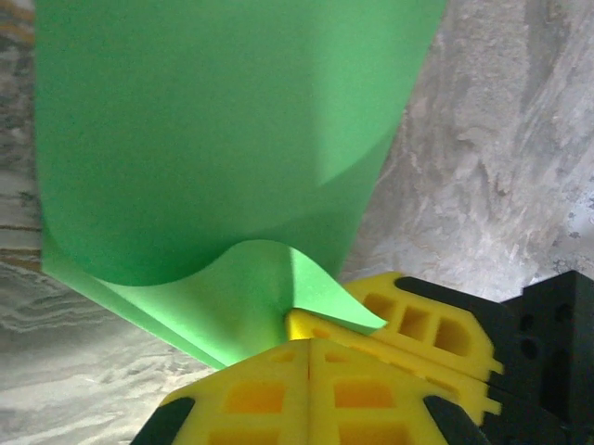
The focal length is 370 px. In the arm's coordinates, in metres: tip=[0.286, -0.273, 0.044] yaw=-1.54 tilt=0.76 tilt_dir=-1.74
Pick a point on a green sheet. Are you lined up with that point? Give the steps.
Green sheet: pixel (205, 125)
Where the gripper would land if lowered vertically: (252, 310)
Error right in the picture ≈ -0.003 m
Error up in the picture ≈ 0.055 m
Picture right, in the arm's axes = (cos(yaw), sin(yaw)) = (cos(-1.54), sin(-1.54)) = (0.031, -1.000)
Picture up, in the arm's axes = (-sin(yaw), cos(yaw)) = (1.000, 0.031)
Move = error right × picture right + error up × picture up = -0.003 × (0.031, -1.000) + 0.055 × (1.000, 0.031) = (0.055, 0.005) m
Target = tip + move = (0.286, -0.273) + (0.055, 0.005) = (0.341, -0.268) m
Distance to move = √(0.055² + 0.005²) = 0.055 m
Lined up (within 0.02 m)? 0.055 ≥ 0.02, so no
